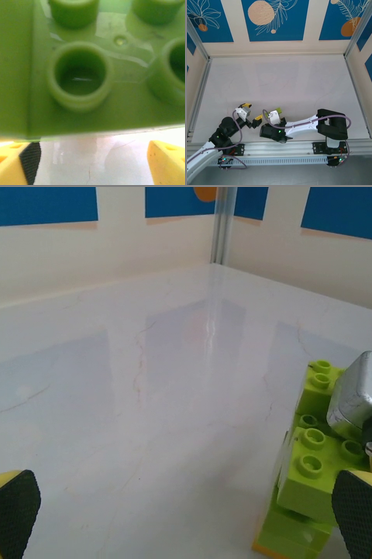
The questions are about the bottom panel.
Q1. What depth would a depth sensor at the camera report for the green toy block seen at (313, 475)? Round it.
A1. Depth: 14 cm.

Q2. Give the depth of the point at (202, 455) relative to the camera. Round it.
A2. It's roughly 28 cm from the lens.

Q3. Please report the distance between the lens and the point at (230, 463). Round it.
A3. 27 cm from the camera.

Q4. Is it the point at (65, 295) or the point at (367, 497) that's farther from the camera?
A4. I think the point at (65, 295).

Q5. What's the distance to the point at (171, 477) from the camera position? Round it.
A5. About 26 cm from the camera.

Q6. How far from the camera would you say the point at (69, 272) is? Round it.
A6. Roughly 64 cm.

